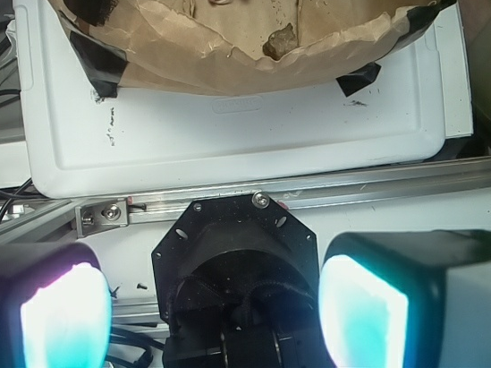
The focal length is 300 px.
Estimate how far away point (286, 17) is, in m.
0.28
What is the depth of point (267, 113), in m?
0.27
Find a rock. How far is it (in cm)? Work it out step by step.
Pixel: (283, 40)
Opposite edges: (264, 53), (294, 33)
Size in the image = sqrt((294 - 264)**2 + (53 - 33)**2) = 36 px
True size ~ 3.2 cm
Distance from the camera = focal length * true size / size in the image = 300 * 3.2 / 36 = 26.7 cm
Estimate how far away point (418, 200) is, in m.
0.27
